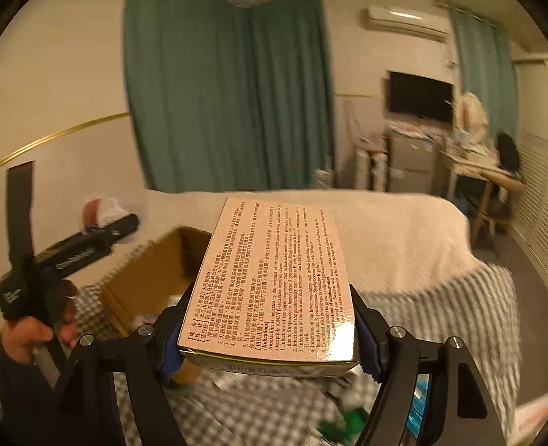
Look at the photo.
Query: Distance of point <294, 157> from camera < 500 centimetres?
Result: yes
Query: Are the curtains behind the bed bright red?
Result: No, they are green.
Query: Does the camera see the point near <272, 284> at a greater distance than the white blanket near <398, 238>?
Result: no
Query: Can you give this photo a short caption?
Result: Gripper holding a box in a bedroom
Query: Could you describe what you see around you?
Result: A boxy object with a tan, patterned face is held between black gripper jaws in front of a bed with checkered bedding. A hand holding a black device and an open brown box are on the left. Behind the bed are green curtains, a dark screen, a desk area and a wall-mounted air conditioner.
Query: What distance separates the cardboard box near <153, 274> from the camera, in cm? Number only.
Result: 45.9
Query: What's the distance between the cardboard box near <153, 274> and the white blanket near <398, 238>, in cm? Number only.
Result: 62.3
